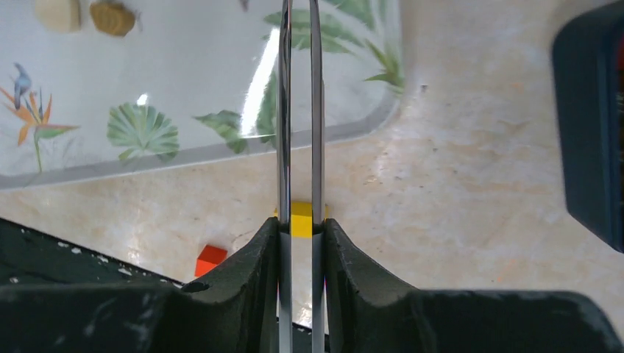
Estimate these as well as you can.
[request] If the camera had to face the leaf-print tray near <150, 99> squarely, which way would it rotate, right or left? Format: JSON
[reply] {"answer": "left"}
[request] If the leaf-print tray near <150, 99> were slid straight up to the top edge of the photo, would it still be in the left half? Format: JSON
[reply] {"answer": "yes"}
